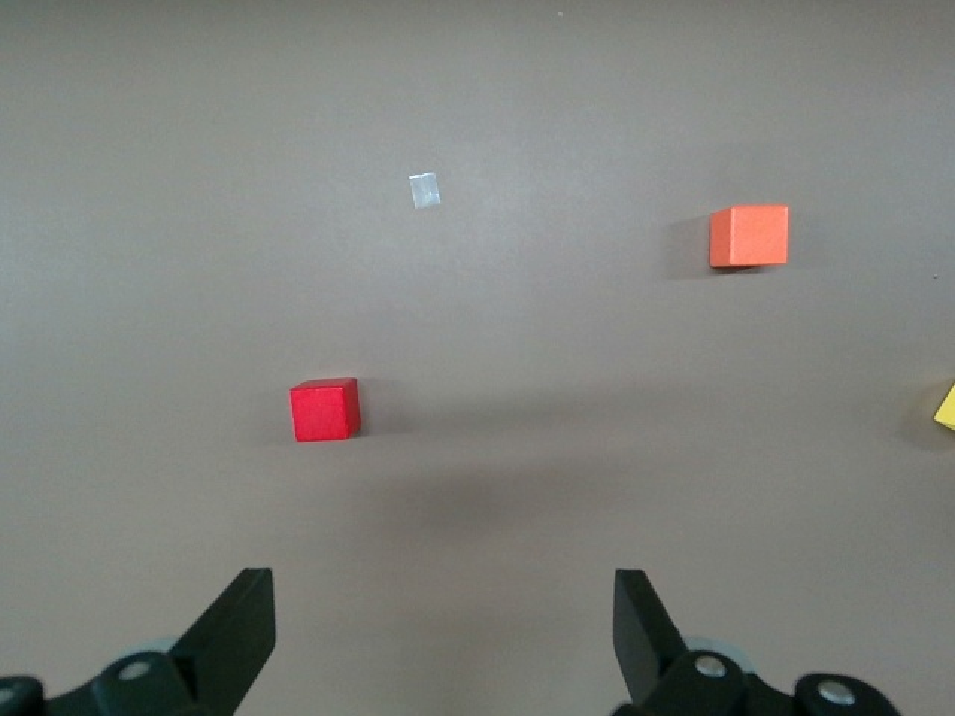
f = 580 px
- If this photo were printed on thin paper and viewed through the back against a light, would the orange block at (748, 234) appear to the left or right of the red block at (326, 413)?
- left
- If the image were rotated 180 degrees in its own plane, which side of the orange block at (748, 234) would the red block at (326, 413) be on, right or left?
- right
